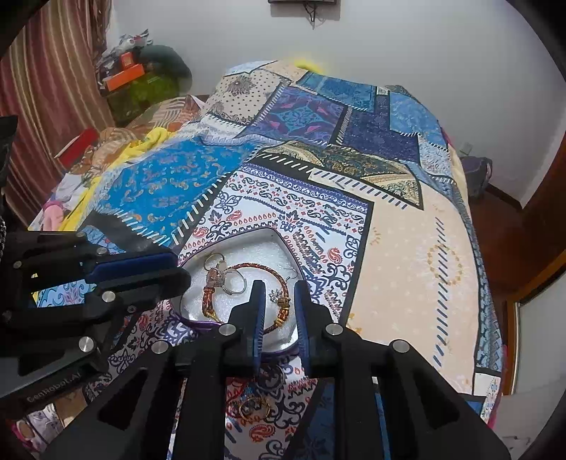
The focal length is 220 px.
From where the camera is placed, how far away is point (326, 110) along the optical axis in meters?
0.475

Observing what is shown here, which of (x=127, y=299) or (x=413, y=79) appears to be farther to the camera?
(x=413, y=79)

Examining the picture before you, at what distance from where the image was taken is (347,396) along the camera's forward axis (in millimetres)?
46

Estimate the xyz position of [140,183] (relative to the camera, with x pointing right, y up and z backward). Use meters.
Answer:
(-0.198, 0.074, -0.271)

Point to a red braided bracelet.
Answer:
[255,265]

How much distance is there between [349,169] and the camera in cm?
27.2

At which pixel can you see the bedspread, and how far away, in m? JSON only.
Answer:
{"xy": [406, 255], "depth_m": 0.200}

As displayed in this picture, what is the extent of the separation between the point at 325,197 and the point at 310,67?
130.4 cm

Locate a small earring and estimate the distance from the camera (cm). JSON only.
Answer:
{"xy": [275, 294], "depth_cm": 15.2}

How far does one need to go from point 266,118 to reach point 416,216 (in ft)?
1.350

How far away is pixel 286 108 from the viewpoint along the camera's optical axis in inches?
19.38

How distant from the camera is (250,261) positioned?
0.169 metres

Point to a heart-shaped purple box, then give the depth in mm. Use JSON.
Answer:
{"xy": [272, 236], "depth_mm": 180}

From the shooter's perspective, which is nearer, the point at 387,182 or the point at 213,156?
the point at 387,182

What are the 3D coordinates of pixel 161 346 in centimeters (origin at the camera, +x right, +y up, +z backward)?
(-4.1, -4.1, -6.3)

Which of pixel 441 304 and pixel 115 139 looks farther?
pixel 115 139

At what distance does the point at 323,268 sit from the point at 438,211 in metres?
0.202

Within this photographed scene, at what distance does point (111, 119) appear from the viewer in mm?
1230

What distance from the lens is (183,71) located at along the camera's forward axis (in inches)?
47.71

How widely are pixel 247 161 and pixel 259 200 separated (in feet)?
0.276

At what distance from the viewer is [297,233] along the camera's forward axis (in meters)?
0.215
